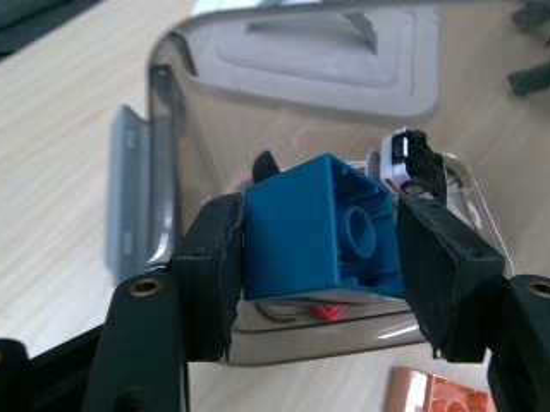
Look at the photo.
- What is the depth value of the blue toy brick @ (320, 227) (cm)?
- I'd say 8.7 cm.
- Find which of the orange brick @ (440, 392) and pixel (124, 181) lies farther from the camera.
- The orange brick @ (440, 392), by depth.
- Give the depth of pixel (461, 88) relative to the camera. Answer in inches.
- The camera is 13.3 in from pixel (461, 88).
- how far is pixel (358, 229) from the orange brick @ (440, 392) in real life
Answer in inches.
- Around 6.6 in, point to point.
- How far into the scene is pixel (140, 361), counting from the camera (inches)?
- Depth: 2.1 in.
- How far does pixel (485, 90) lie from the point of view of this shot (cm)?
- Somewhere near 33.7 cm.
